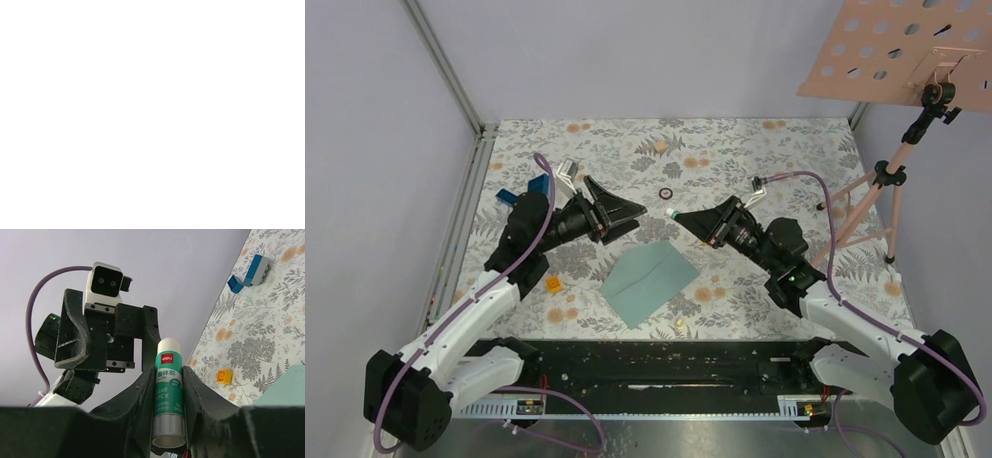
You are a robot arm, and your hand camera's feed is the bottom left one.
Prompt: Identify whichever of the glue stick at column 168, row 387 and point column 215, row 312 lies farther from the camera. Answer in a sentence.
Response: Depth comparison of the glue stick at column 168, row 387 and point column 215, row 312: the farther is point column 215, row 312.

Prompt: Which is at less depth: point column 164, row 255 or point column 155, row 366? Answer in a sentence.
Response: Comparing how far point column 164, row 255 and point column 155, row 366 are from the camera, the nearer is point column 155, row 366.

Prompt: What depth does the camera see point column 195, row 307 at? Answer in a sentence.
Response: The distance between the lens and point column 195, row 307 is 803 mm.

Prompt: Is point column 179, row 239 more than 500 mm from where the picture was taken? Yes or no?
Response: yes

Prompt: How far does point column 27, row 357 lie from the point of view of this shot? Answer in a sentence.
Response: In camera coordinates, point column 27, row 357 has a depth of 734 mm.

Prompt: Estimate how far point column 215, row 312 lies from the glue stick at column 168, row 387 in the physical scene. Answer in a sentence.
Response: Measured in 3D, the distance from the glue stick at column 168, row 387 to point column 215, row 312 is 618 mm.

